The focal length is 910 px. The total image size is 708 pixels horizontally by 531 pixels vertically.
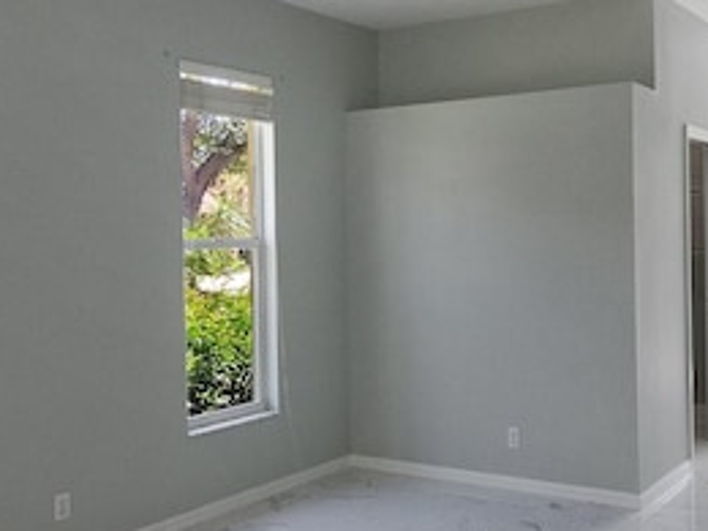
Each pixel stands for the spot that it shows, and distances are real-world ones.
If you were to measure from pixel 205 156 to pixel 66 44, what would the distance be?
3.33 feet

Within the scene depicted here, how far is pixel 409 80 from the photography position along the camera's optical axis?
5.75 meters

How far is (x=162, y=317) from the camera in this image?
15.2 ft

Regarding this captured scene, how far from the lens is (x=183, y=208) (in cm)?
477

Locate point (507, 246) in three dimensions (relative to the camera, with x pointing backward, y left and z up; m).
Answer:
(-5.01, -0.87, 0.11)

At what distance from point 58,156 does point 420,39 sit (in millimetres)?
2485

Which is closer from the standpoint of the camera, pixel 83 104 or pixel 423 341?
pixel 83 104

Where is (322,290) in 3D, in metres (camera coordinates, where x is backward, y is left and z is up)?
(-5.54, 0.17, -0.14)

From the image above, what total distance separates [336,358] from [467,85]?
185 centimetres

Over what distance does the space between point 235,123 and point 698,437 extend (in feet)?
12.3

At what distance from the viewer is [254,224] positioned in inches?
207

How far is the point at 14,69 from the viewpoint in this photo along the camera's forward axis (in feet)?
13.2

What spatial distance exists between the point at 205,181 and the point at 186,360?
958mm

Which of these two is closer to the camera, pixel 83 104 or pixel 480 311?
pixel 83 104

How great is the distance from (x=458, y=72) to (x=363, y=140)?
2.37ft

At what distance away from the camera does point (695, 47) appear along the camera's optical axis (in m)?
5.37

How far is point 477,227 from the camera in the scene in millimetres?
5118

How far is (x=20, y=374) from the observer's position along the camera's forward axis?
4.05m

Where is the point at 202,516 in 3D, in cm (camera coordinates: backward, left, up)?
(-483, 74, -127)

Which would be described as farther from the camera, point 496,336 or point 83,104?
point 496,336

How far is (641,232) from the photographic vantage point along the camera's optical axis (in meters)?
4.63
